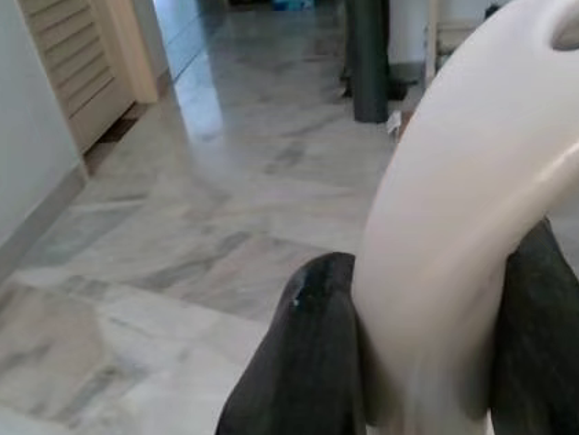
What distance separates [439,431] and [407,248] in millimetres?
33

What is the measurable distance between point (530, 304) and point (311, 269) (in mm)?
31

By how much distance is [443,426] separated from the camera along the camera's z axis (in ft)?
0.26

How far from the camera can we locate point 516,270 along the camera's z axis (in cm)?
6.8

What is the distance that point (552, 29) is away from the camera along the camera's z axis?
2.54 inches

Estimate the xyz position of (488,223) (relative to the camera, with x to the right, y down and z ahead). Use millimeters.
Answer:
(22, 1, 59)

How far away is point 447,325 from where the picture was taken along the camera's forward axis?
66 millimetres

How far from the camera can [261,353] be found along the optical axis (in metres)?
0.07

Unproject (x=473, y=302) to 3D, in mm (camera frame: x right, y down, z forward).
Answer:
(22, 10, 64)

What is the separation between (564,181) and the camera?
0.186ft

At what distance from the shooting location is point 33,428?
109.9cm

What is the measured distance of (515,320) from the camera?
0.208 ft

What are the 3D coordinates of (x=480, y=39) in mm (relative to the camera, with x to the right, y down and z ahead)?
(24, -22, 68)

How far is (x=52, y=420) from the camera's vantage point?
43.75 inches
